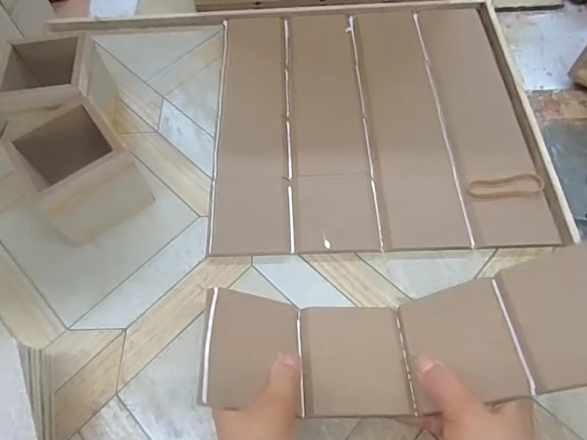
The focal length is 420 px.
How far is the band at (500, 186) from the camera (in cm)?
42.4
